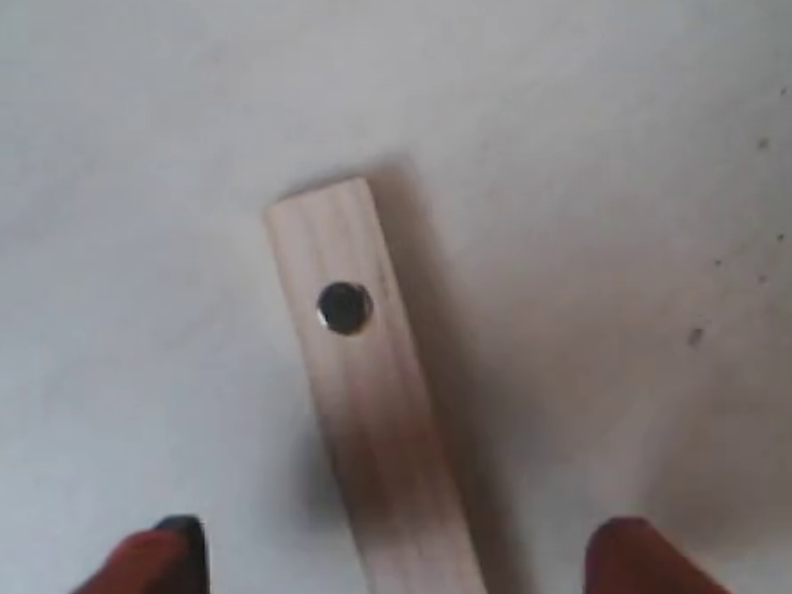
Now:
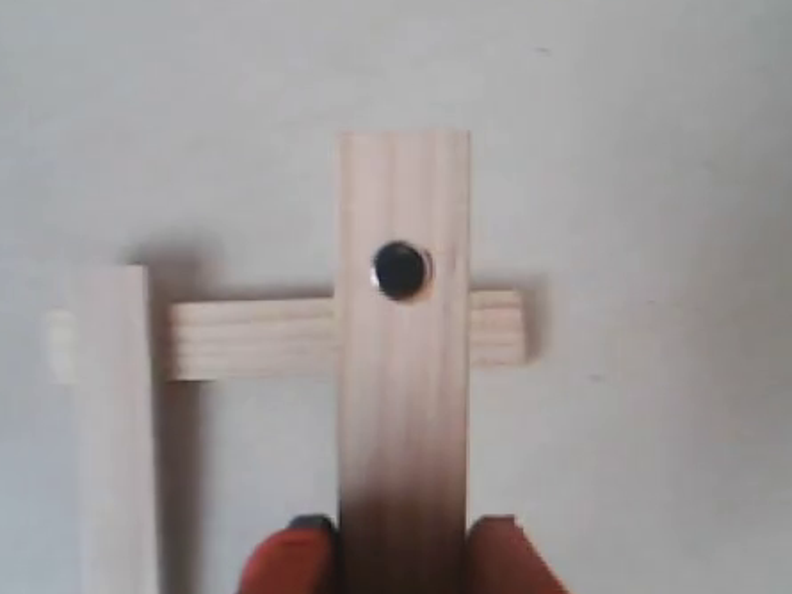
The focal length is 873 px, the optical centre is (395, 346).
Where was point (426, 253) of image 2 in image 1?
moved
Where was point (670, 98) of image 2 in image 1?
out of view
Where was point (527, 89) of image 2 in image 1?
out of view
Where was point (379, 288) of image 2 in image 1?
moved
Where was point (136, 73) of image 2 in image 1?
out of view
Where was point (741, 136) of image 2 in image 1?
out of view
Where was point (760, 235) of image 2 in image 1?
out of view
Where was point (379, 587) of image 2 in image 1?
on the gripper
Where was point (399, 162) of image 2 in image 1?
moved
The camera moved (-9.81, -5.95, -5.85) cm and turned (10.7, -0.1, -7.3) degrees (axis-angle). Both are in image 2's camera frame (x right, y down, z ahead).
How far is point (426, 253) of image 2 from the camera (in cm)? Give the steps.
Match in image 1: it moved, so can't triangulate
Depth by eye ≈ 10.5 cm
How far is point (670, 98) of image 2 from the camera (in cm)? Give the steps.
Match in image 1: out of view, so can't triangulate
Depth by eye ≈ 20.5 cm
